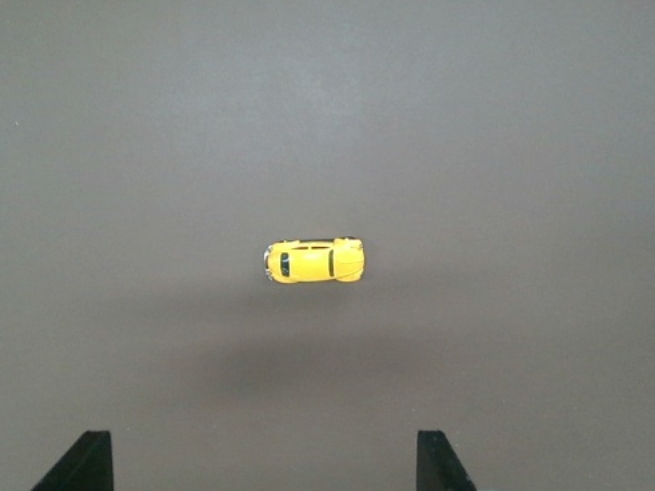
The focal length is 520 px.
Prompt: Give an estimate of the overall length of the yellow beetle car located at (335, 258).
Response: 10.9 centimeters

Prompt: What's the minimum gripper opening that fits around the yellow beetle car located at (335, 258)?
Response: 4.4 centimeters

Prompt: what is distance of the yellow beetle car located at (335, 258) to the camera
Response: 55.9 centimeters

